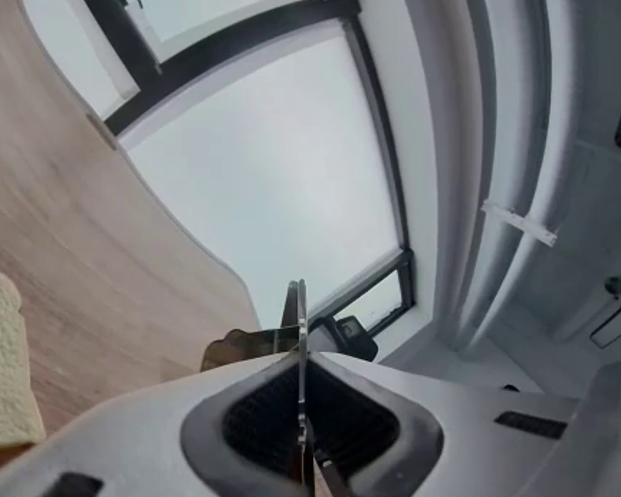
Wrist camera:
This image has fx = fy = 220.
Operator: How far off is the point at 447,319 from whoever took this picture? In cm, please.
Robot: 229.3 cm
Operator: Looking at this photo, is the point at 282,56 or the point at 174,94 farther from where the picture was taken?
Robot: the point at 282,56
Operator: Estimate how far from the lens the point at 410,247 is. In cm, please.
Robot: 171.7 cm
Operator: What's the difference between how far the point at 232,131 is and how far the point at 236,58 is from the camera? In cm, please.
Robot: 19.7 cm
